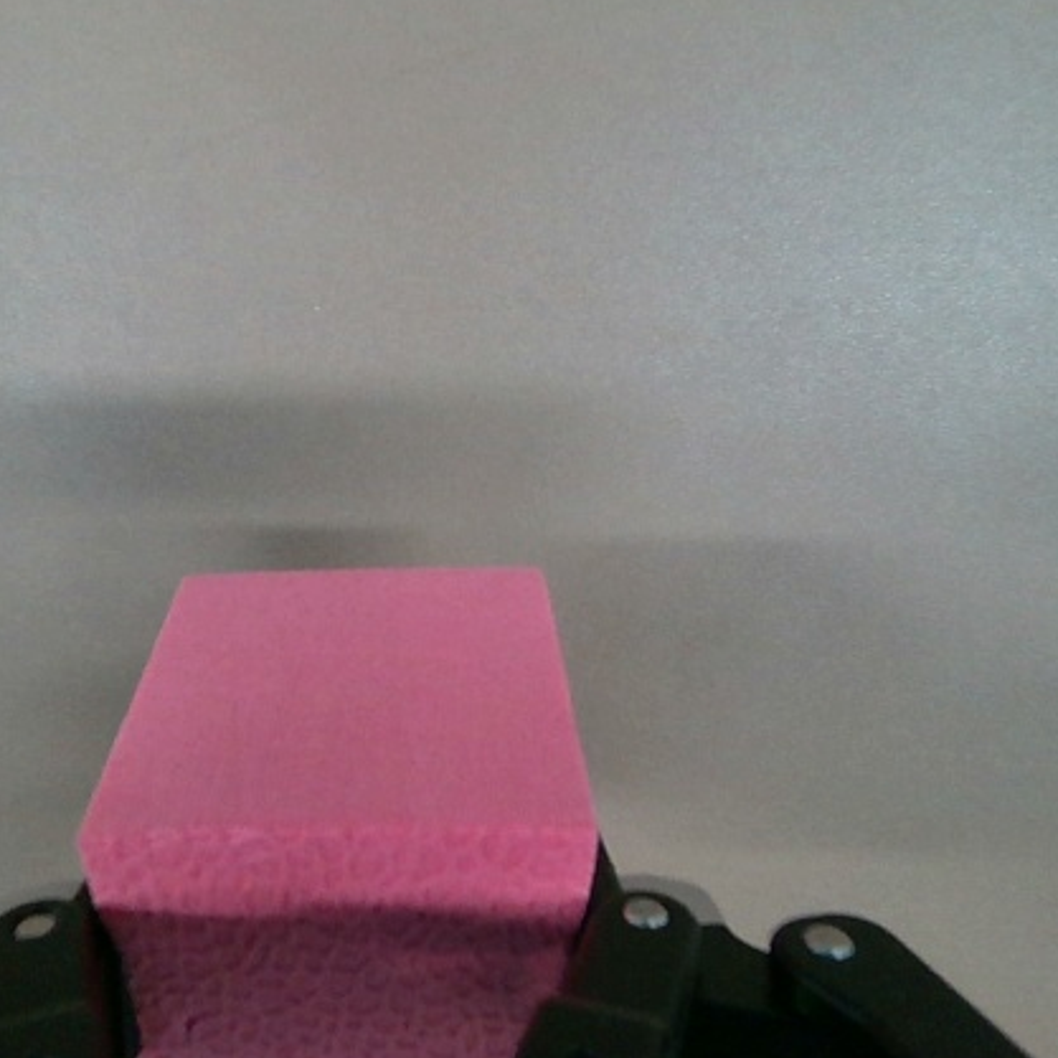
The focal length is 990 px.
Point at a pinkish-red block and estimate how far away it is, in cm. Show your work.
Location: (338, 838)
Endpoints: (87, 816), (592, 816)
Span in pixels = 592 − 87 = 505 px
Real span ≈ 5.7 cm
Distance = focal length × real span / span in pixels = 990 × 5.7 / 505 = 11.2 cm
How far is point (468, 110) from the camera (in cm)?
24.5
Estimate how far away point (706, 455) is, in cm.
24.8
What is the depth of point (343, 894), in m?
0.11
